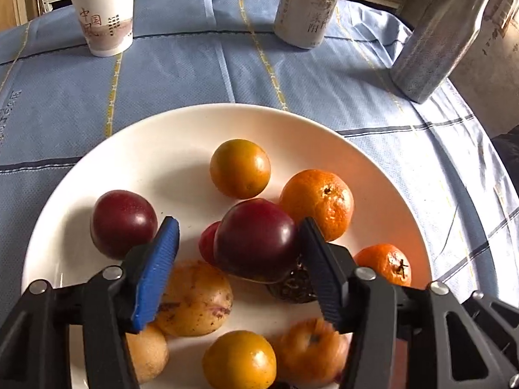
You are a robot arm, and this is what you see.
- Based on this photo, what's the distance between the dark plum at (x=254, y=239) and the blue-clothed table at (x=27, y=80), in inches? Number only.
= 11.5
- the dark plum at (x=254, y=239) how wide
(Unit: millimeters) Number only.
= 37
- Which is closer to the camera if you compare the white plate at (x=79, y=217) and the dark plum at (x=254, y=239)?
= dark plum
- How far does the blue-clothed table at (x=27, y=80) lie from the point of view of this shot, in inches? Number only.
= 8.5
